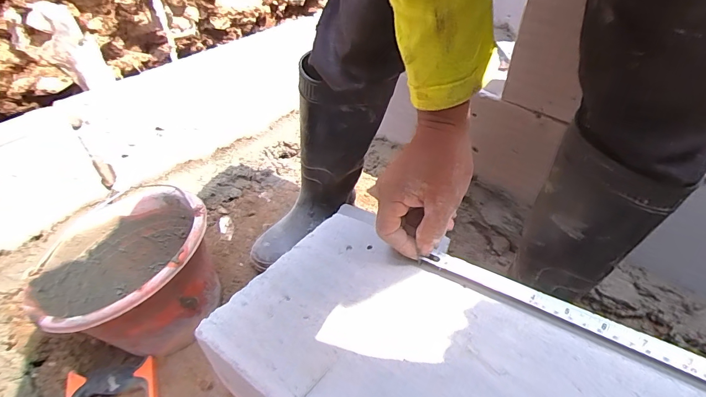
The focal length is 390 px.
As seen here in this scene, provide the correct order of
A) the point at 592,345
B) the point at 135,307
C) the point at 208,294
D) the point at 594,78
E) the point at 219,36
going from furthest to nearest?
1. the point at 219,36
2. the point at 208,294
3. the point at 135,307
4. the point at 594,78
5. the point at 592,345

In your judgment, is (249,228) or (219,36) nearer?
(249,228)

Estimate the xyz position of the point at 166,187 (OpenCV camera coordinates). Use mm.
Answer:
(-306, -19, 641)

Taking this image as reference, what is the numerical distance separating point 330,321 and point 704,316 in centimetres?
59.3

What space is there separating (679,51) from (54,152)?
2.833 ft

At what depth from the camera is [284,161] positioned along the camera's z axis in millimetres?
976

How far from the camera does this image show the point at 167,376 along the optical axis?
57.3 centimetres

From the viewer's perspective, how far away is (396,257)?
15.25 inches

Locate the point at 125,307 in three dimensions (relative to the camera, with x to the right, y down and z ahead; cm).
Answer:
(-26.7, 12.8, 46.1)

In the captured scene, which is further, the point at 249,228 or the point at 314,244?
the point at 249,228

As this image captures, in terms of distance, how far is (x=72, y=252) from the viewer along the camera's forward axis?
0.601 meters

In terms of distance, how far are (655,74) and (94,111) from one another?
2.724 ft

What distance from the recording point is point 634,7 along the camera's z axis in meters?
0.314

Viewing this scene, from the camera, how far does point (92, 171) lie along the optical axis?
0.750 meters

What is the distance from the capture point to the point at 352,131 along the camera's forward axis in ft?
1.930

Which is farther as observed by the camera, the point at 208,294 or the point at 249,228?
the point at 249,228

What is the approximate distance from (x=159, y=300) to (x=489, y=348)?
39.9 centimetres

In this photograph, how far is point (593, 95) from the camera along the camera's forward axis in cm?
36.6

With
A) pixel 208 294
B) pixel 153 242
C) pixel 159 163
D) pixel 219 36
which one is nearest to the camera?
pixel 208 294

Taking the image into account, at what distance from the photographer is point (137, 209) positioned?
0.653m

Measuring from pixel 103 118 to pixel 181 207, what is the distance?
0.261 metres

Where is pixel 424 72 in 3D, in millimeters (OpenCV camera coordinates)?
(58, -104, 321)

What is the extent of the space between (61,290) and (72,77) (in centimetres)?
45.4
